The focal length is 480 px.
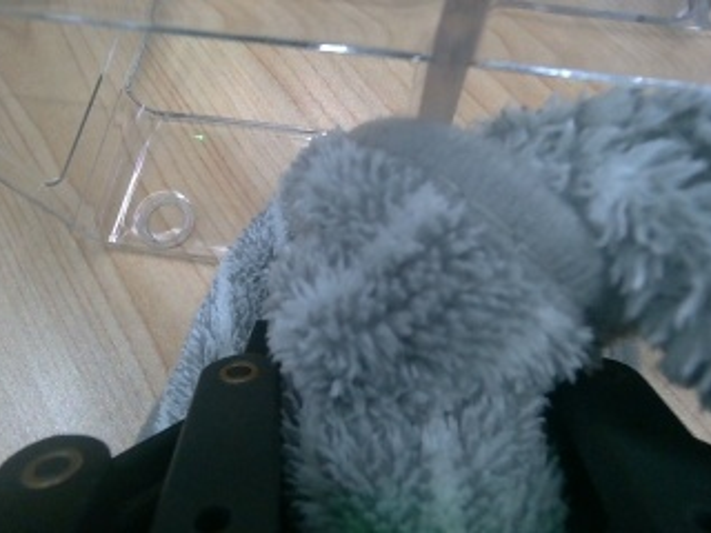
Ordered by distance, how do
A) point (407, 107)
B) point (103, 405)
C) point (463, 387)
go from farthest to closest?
point (407, 107) > point (103, 405) > point (463, 387)

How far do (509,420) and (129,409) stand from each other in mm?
89

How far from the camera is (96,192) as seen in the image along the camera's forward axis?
0.435ft

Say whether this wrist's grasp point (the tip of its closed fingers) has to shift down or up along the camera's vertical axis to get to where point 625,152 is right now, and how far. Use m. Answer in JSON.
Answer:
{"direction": "up", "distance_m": 0.023}

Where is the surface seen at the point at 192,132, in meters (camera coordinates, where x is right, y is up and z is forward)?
(-0.047, 0.039, 0.139)

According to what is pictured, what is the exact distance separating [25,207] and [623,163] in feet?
0.472

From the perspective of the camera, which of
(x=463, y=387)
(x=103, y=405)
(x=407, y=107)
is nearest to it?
(x=463, y=387)

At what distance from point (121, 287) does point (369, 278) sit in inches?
3.22

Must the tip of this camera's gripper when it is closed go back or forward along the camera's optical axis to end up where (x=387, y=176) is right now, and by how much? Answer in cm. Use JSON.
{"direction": "back", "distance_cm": 3.7}

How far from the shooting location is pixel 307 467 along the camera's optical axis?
0.218 ft

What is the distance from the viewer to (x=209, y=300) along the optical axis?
99mm

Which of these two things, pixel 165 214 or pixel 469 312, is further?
pixel 165 214

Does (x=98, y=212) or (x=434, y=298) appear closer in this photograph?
(x=434, y=298)

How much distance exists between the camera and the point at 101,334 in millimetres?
120

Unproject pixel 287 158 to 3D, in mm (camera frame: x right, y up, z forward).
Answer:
(-19, 30, 135)

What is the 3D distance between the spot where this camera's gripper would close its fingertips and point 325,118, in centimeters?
5.9

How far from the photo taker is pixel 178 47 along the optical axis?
0.487ft

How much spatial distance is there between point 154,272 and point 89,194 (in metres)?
0.031

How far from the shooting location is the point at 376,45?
14.8 cm

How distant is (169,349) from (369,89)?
3.61 inches

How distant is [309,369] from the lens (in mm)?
71

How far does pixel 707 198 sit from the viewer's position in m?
0.066

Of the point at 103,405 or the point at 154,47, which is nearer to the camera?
the point at 103,405

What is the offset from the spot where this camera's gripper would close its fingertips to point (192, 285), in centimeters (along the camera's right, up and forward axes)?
(-4.9, 0.2, 1.1)

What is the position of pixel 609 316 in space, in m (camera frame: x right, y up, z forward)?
(0.037, -0.007, 0.071)

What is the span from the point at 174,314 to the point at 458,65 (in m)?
0.108

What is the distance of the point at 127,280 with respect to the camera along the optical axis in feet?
0.408
